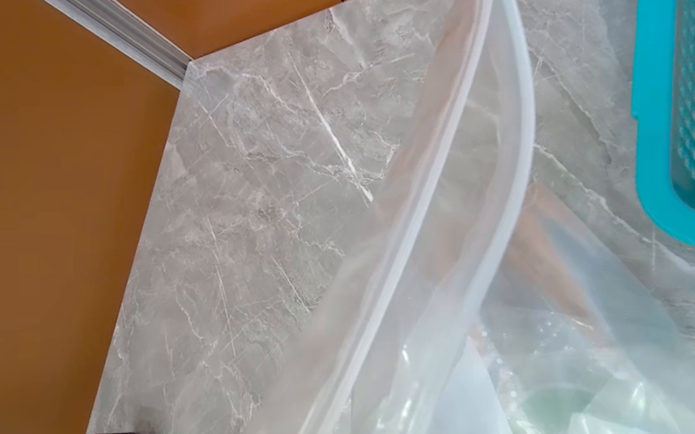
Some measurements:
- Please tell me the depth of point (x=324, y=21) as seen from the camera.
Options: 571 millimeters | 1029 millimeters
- 571 millimeters
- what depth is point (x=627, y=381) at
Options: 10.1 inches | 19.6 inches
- 10.1 inches
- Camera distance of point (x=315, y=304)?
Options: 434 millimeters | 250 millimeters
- 434 millimeters
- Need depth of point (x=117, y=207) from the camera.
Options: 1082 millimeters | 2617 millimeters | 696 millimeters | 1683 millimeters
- 696 millimeters
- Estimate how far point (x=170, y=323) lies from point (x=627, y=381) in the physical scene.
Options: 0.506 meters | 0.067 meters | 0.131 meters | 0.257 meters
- 0.506 meters
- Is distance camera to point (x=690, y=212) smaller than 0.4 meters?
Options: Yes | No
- Yes
